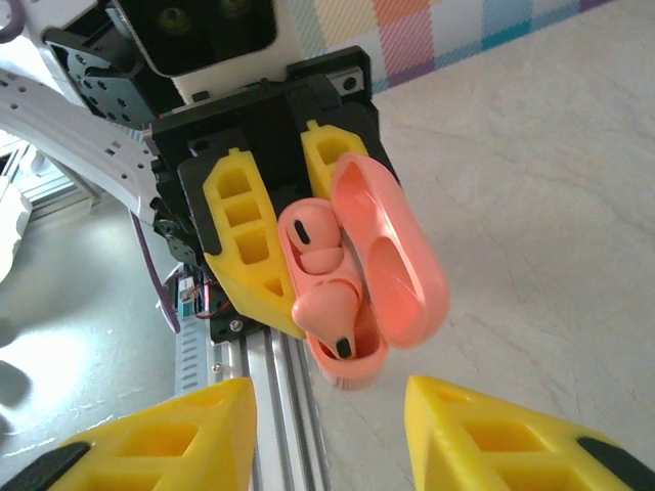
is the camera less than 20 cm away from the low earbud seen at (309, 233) Yes
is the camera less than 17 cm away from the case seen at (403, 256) Yes
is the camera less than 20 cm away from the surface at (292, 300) Yes
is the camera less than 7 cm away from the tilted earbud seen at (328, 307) No
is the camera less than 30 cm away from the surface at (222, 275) Yes
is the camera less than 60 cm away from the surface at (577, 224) Yes
